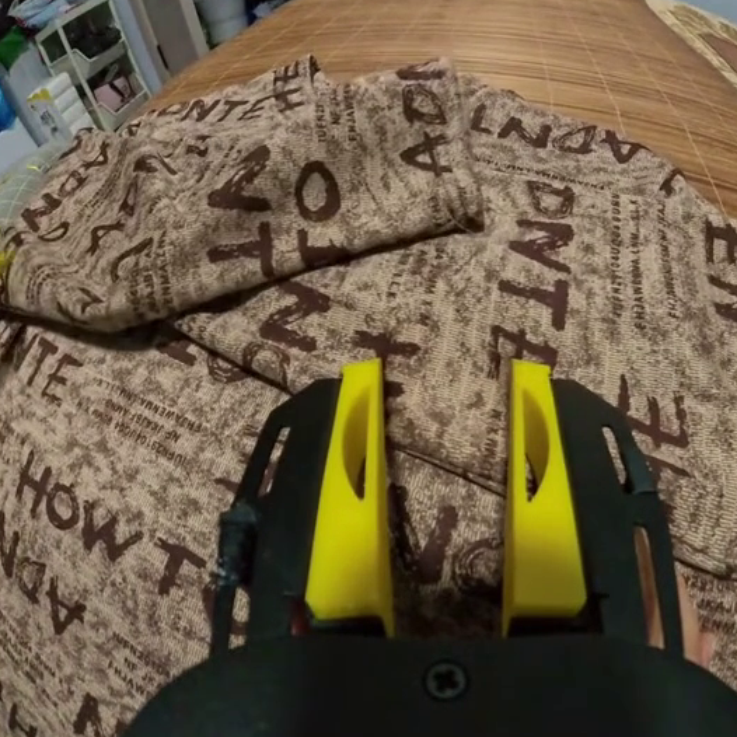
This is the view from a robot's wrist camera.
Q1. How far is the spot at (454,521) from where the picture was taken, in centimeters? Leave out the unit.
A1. 14.6

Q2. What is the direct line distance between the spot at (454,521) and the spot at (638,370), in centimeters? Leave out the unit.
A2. 10.8

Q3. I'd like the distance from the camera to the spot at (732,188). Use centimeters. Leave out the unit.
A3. 20.5

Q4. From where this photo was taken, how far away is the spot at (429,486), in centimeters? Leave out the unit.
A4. 15.5

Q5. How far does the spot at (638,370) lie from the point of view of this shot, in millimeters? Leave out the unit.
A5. 150

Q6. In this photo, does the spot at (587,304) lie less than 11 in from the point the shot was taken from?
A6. yep

